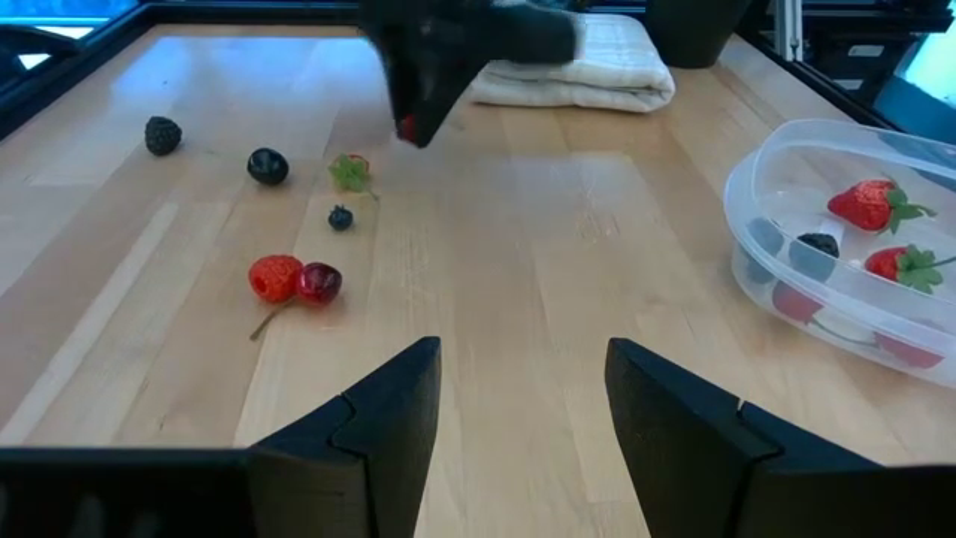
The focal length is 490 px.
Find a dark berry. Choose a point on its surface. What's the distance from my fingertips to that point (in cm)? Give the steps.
Where the fingertips would meet: pixel (527, 359), depth ≈ 11.0 cm
Dark berry: pixel (165, 133), depth ≈ 34.3 cm
Forward = object depth - fingertip depth = 34.3 - 11.0 = 23.3 cm
Right of the fingertips ≈ -23.7 cm
Down from the fingertips ≈ -12.0 cm
Total distance = √(forward² + right² + down²) = √(23.3² + (-23.7)² + (-12.0)²) = 35.3 cm
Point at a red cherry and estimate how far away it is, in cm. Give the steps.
Location: (320, 277)
Opposite edges: (299, 274), (336, 293)
Apparent size = √((336 - 299)² + (293 - 274)²) = 42 px
True size ≈ 2.1 cm
Depth = focal length · true size / apparent size = 490 · 2.1 / 42 = 24.5 cm
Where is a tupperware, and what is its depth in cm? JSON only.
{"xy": [877, 319], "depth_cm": 20.7}
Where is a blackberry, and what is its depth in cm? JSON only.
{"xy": [811, 260], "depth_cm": 21.9}
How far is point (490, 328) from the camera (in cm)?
24.3
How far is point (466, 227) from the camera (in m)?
0.300
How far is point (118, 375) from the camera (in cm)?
21.3
